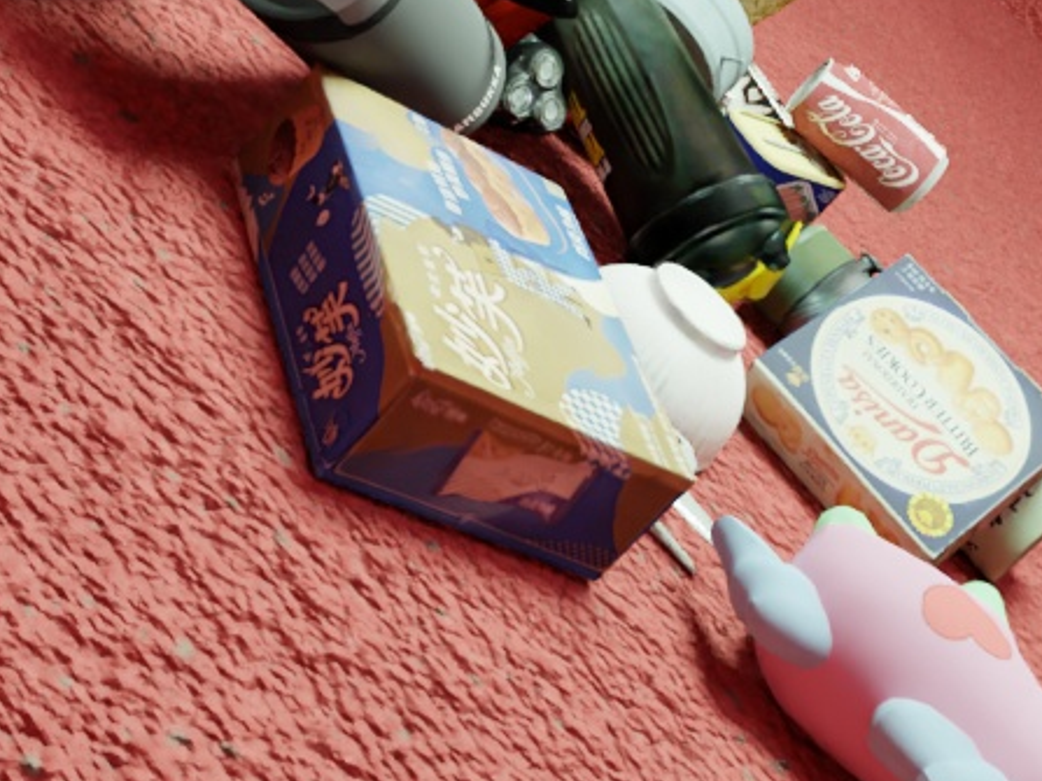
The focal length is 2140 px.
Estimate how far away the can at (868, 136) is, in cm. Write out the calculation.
Opposite edges: (802, 80), (928, 193)
Real span ~ 10.5 cm
Span in the image = sqrt((928 - 802)**2 + (193 - 80)**2) = 169 px
Distance = focal length * real span / span in the image = 2140 * 10.5 / 169 = 133.0 cm
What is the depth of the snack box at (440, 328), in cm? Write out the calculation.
Opposite edges: (326, 76), (574, 576)
Real span ~ 24.1 cm
Span in the image = sqrt((574 - 326)**2 + (576 - 76)**2) = 558 px
Distance = focal length * real span / span in the image = 2140 * 24.1 / 558 = 92.4 cm
